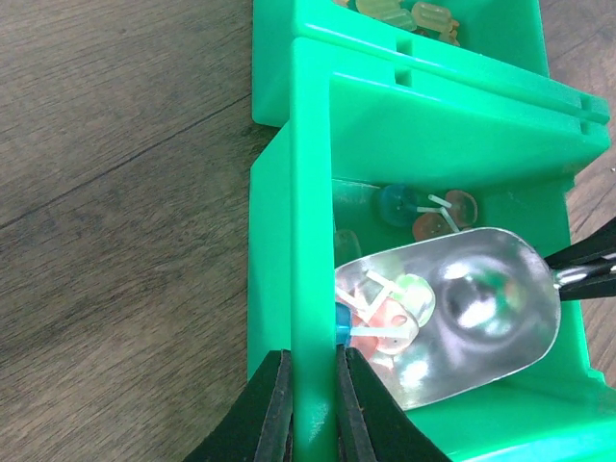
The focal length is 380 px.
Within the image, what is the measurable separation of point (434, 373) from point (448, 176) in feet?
0.313

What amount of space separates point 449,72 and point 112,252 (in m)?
0.136

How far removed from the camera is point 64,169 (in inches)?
5.53

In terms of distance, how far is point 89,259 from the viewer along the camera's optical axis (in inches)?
5.49

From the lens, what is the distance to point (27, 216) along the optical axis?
0.134 metres

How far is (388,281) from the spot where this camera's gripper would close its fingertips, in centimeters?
6.1

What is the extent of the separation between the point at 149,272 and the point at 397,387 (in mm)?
104

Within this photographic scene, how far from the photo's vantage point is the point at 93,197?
0.143m

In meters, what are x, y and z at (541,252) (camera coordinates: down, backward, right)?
(0.009, -0.192, 0.118)

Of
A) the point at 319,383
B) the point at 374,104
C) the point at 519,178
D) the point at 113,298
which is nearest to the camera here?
the point at 319,383

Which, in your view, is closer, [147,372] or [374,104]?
[374,104]

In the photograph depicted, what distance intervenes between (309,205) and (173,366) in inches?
3.78

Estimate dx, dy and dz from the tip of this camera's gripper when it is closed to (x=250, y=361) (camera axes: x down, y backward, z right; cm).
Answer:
(1.7, -5.8, -2.6)

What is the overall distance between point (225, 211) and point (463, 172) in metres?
0.115

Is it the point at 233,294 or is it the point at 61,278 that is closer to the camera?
the point at 61,278

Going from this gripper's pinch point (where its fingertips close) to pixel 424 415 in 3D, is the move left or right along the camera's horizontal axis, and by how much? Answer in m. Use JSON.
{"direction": "right", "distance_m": 0.042}

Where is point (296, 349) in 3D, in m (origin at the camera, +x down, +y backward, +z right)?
(0.026, -0.084, -0.003)

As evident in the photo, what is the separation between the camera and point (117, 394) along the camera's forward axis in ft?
0.449

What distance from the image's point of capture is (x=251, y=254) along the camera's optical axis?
15.8cm

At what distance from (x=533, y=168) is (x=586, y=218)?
5.51 inches

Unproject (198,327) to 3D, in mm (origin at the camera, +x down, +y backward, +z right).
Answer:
(38, -152, -46)

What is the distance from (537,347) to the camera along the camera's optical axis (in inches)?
5.89

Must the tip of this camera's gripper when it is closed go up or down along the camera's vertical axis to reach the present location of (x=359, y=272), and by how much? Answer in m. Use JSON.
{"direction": "up", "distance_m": 0.020}

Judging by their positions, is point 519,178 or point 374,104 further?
point 519,178

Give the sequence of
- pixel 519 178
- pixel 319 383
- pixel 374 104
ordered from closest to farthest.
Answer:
pixel 319 383 → pixel 374 104 → pixel 519 178

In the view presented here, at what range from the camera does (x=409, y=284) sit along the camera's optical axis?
14.9 centimetres

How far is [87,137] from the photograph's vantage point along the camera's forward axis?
5.73 inches
